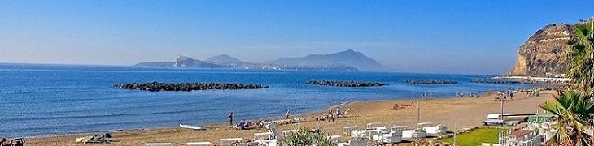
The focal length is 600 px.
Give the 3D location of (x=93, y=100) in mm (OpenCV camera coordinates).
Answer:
(-17860, 2470, 52625)

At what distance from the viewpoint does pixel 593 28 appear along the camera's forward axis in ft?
38.2

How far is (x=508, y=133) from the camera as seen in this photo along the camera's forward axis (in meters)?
18.5

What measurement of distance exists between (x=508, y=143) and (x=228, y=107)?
32.6 meters

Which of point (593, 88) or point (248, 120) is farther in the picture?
point (248, 120)

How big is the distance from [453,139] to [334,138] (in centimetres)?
390

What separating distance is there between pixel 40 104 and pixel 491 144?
4172cm

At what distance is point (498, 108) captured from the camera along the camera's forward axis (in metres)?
39.9

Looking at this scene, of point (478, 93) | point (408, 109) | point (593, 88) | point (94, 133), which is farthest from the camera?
point (478, 93)

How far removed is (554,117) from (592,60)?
4.22 meters

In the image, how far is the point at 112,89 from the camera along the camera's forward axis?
7588 cm

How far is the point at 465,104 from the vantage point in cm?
4638

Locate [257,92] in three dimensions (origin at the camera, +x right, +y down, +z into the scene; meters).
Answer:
(-4.81, 2.43, 72.94)

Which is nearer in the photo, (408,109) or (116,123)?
(116,123)

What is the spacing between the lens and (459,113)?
35406 millimetres

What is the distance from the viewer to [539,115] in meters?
20.8

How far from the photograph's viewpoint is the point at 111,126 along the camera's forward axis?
32.1m

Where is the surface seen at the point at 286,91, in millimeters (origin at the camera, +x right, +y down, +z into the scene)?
(-1401, 2336, 76312)

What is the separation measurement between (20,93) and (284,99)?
30093 mm

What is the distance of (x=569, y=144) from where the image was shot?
26.2ft

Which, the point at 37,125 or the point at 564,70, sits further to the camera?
the point at 37,125

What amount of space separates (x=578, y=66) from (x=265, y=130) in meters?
16.3

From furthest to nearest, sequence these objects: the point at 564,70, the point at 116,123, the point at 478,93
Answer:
the point at 478,93
the point at 116,123
the point at 564,70
